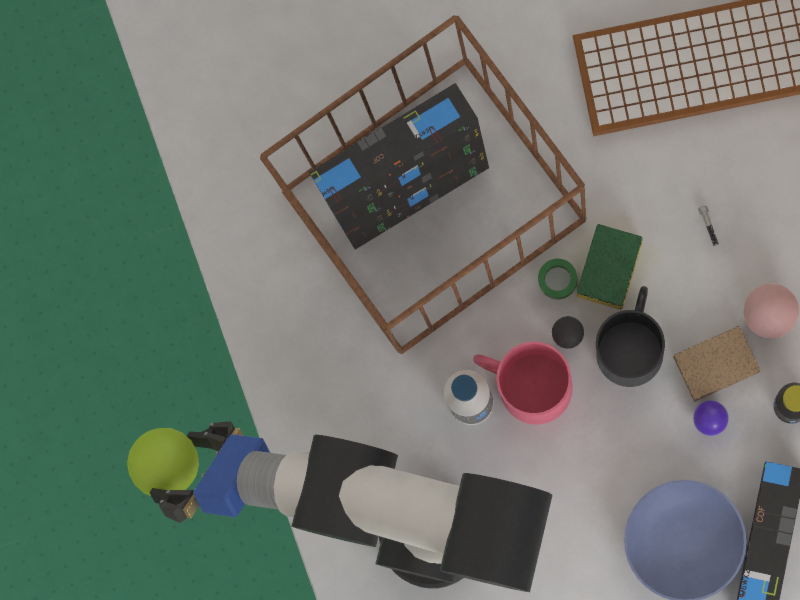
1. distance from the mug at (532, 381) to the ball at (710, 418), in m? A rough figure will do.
0.2 m
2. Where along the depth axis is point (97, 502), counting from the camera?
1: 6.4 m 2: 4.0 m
2
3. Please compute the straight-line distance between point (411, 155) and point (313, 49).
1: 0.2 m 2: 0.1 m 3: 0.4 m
3
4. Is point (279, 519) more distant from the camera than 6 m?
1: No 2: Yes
1
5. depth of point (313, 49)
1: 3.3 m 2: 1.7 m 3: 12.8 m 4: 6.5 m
1
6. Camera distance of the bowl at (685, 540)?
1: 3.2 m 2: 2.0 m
1
